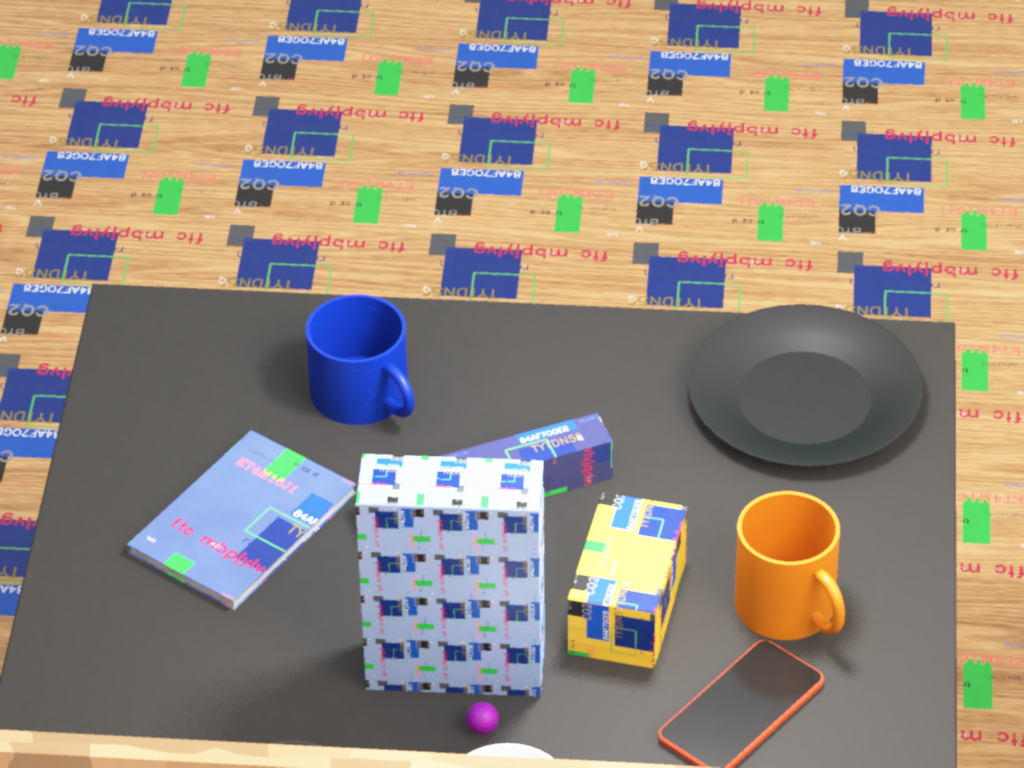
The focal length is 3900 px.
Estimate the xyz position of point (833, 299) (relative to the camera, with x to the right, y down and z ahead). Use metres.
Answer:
(0.373, -0.098, 4.528)

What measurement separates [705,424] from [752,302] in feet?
3.579

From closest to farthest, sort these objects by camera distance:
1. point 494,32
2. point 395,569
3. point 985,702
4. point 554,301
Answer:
point 395,569
point 985,702
point 554,301
point 494,32

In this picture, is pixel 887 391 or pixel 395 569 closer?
pixel 395 569

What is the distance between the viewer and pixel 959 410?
14.410 ft

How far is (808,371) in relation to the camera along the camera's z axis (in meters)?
3.522

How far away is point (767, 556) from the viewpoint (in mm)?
3335

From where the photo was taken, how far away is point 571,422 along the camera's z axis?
3416mm

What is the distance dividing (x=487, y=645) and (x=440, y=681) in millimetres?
61

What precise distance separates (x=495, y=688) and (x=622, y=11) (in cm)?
183.4

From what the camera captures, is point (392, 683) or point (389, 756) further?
point (392, 683)

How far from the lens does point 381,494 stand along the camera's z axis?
3.109 meters

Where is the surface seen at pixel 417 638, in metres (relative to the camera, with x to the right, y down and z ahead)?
(-0.078, 0.209, 3.207)

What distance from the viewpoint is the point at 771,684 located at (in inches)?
127.68

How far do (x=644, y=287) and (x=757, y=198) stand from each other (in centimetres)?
20.9

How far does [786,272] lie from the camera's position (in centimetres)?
456.3

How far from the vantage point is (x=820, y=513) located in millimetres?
3284
